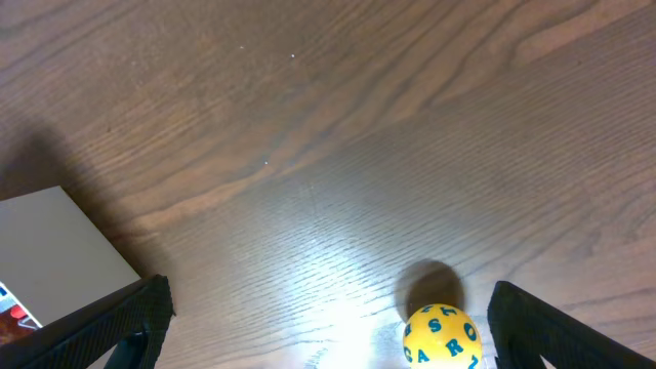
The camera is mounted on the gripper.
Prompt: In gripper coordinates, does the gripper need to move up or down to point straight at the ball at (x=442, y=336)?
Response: down

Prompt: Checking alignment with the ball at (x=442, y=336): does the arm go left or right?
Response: right

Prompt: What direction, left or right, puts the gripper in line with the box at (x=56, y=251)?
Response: left

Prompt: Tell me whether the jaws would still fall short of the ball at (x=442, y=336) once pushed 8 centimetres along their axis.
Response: yes

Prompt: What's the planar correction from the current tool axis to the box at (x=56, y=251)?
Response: left 24.6 centimetres, then down 11.1 centimetres

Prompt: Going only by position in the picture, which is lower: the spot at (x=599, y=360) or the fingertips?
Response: the spot at (x=599, y=360)

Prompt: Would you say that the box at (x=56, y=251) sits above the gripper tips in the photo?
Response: yes

